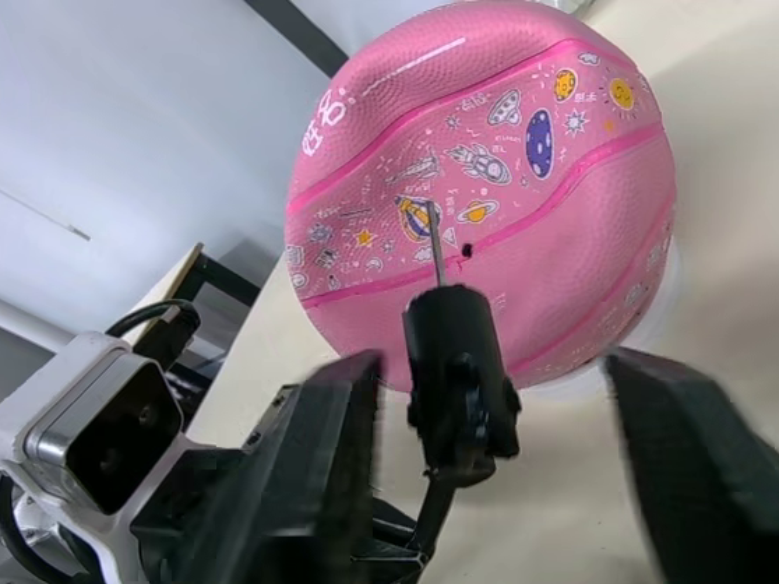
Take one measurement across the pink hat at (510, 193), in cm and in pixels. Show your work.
True size ≈ 15.5 cm
Edge pixels: (291, 199), (674, 189)
Apparent size = √((674 − 291)² + (199 − 189)²) = 383 px
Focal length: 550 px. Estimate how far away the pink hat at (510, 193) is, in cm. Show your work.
Depth = focal length × true size / apparent size = 550 × 15.5 / 383 = 22.3 cm
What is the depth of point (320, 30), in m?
0.935
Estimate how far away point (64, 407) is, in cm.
15.6
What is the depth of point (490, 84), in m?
0.201
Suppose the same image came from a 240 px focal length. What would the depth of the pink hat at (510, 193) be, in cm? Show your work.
Depth = focal length × true size / apparent size = 240 × 15.5 / 383 = 9.7 cm
